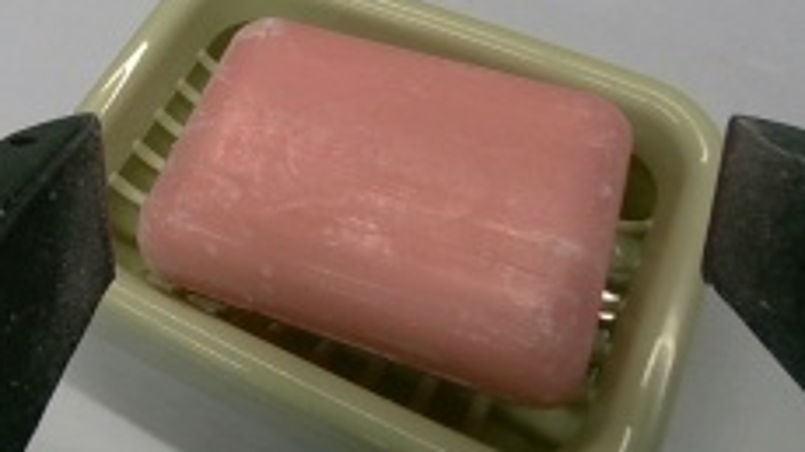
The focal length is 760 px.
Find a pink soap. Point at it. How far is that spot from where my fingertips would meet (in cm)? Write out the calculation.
Where the fingertips would meet: at (405, 173), depth: about 11.2 cm
Pink soap: at (386, 201), depth: about 12.5 cm
Forward = object depth - fingertip depth = 12.5 - 11.2 = 1.3 cm
Right of the fingertips: about -0.2 cm
Down from the fingertips: about 0.5 cm
Total distance = sqrt(forward^2 + right^2 + down^2) = sqrt(1.3^2 + (-0.2)^2 + 0.5^2) = 1.4 cm
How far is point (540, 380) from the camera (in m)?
0.116
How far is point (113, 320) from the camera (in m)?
0.135
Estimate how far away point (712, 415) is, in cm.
14.5
